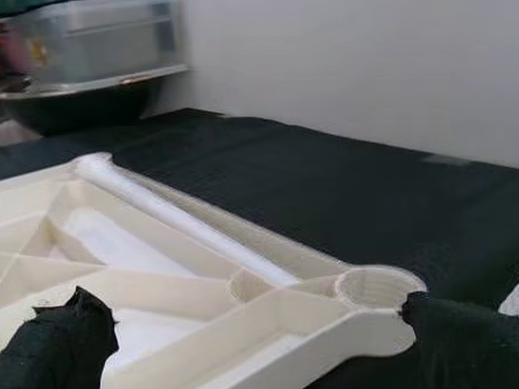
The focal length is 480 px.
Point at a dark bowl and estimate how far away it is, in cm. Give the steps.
Location: (51, 113)
Opposite edges: (5, 108), (146, 107)
Size in the image = √((146 − 5)² + (108 − 107)²) = 141 px
Physical size ≈ 29.0 cm
Depth = focal length × physical size / size in the image = 480 × 29.0 / 141 = 98.7 cm
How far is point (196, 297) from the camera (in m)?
0.347
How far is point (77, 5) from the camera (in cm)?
87.8
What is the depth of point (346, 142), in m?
0.749
